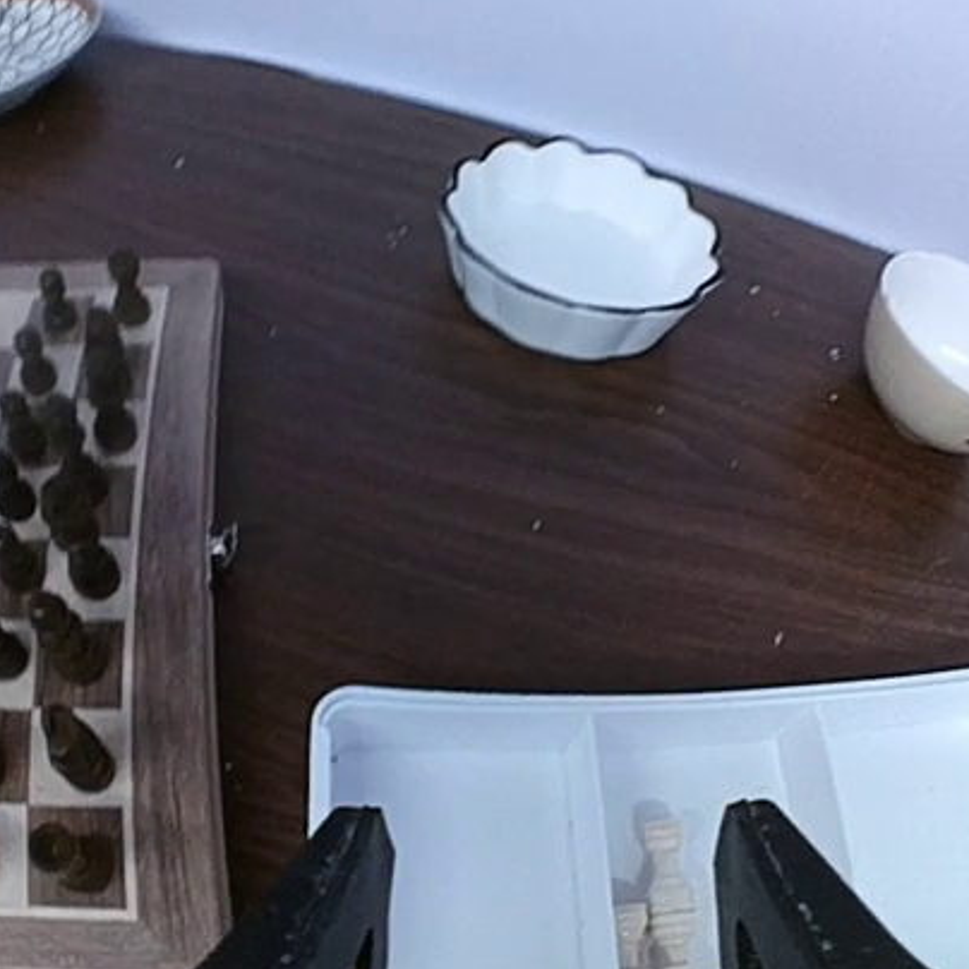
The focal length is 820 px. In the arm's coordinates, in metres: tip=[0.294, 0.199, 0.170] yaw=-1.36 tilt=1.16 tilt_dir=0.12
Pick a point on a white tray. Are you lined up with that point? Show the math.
White tray: pixel (915, 766)
Going straight down, the gripper lands at: (456, 946)
Error right in the picture ≈ 0.174 m
Error up in the picture ≈ 0.060 m
Picture right, in the arm's axes = (cos(yaw), sin(yaw)) = (cos(-1.36), sin(-1.36)) = (0.209, -0.978)
Picture up, in the arm's axes = (-sin(yaw), cos(yaw)) = (0.978, 0.209)
Move = error right × picture right + error up × picture up = 0.174 × (0.209, -0.978) + 0.060 × (0.978, 0.209) = (0.095, -0.158) m
Target = tip + move = (0.294, 0.199) + (0.095, -0.158) = (0.389, 0.041) m
Distance to move = √(0.095² + (-0.158)²) = 0.184 m
Lined up (within 0.02 m)? 0.184 ≥ 0.02, so no
